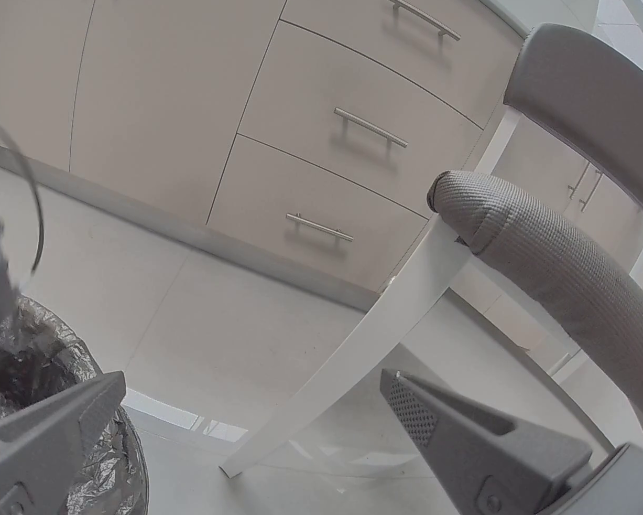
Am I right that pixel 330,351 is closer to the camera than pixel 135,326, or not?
no

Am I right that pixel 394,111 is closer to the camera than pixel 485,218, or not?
no

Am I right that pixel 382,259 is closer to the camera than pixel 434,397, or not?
no

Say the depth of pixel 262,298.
about 648 mm

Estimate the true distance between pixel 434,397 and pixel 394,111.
about 513 mm

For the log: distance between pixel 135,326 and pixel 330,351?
about 426 mm

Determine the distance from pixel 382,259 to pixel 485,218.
about 550 mm

